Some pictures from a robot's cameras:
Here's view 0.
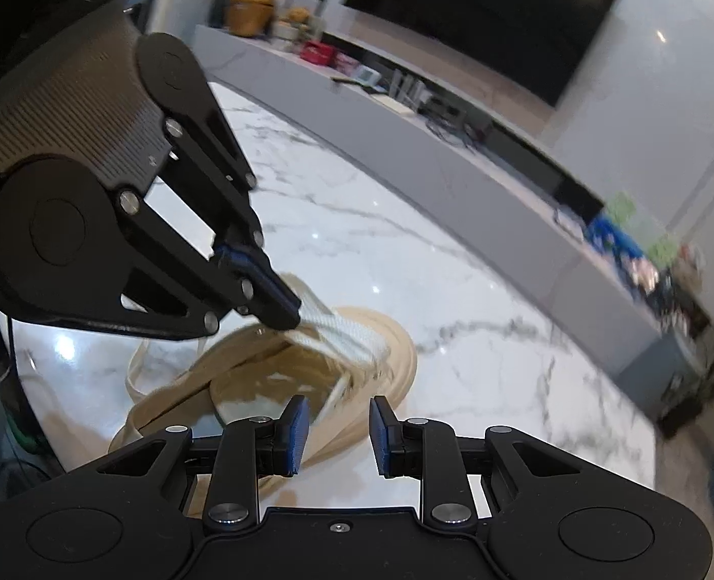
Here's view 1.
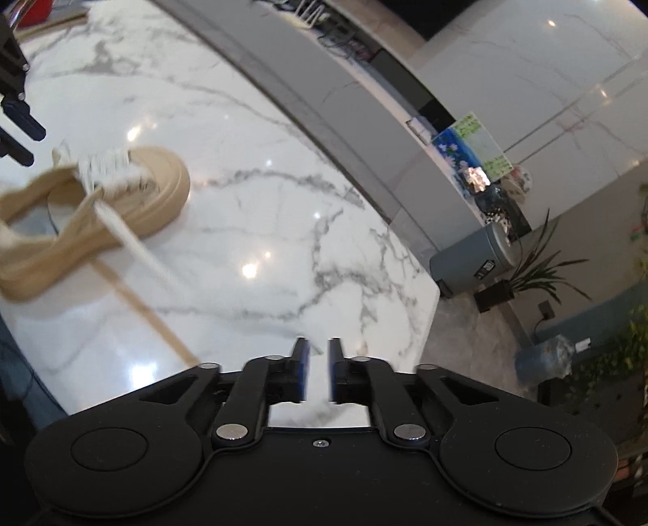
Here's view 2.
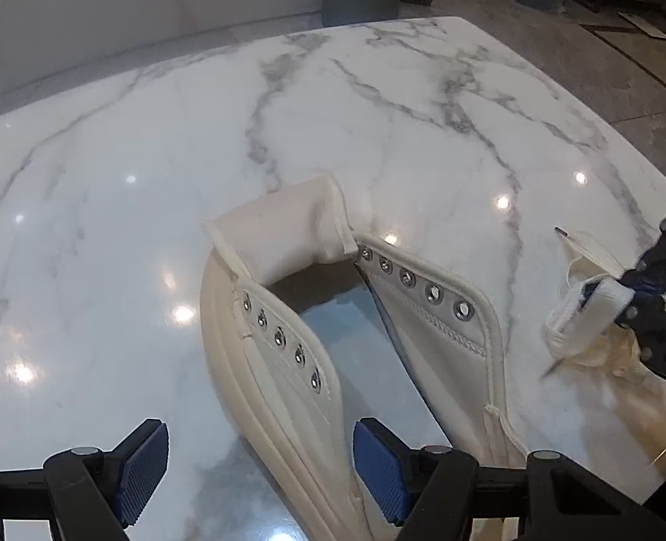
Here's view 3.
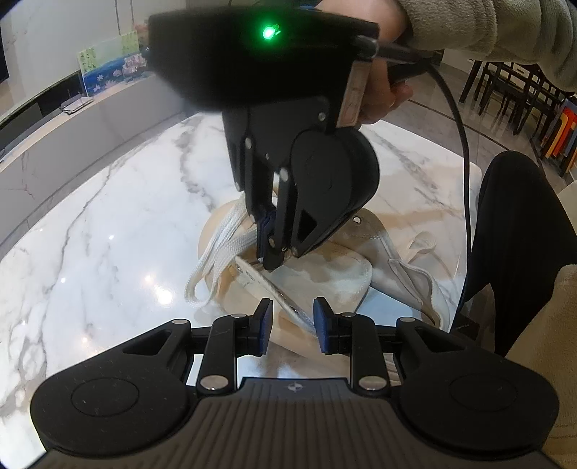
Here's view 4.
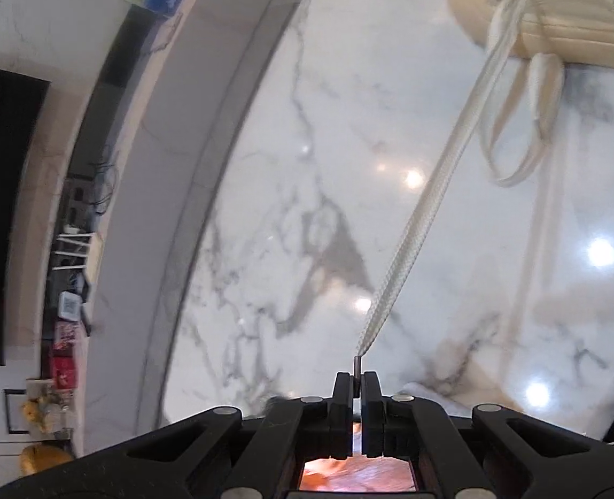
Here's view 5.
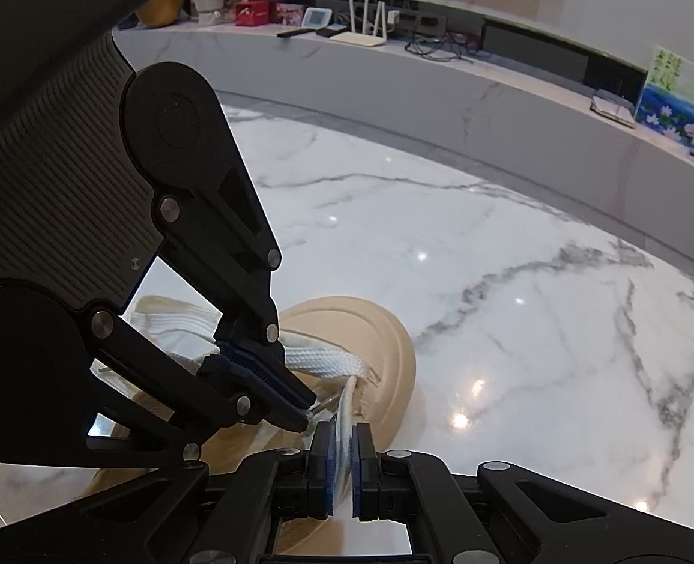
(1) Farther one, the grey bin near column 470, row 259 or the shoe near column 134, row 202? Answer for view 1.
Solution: The grey bin
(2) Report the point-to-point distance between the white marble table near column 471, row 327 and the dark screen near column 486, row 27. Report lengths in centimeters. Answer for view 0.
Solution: ~149.0cm
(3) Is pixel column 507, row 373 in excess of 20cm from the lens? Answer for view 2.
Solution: Yep
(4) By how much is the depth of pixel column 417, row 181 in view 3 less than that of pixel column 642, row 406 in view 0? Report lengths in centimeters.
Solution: 67.3cm
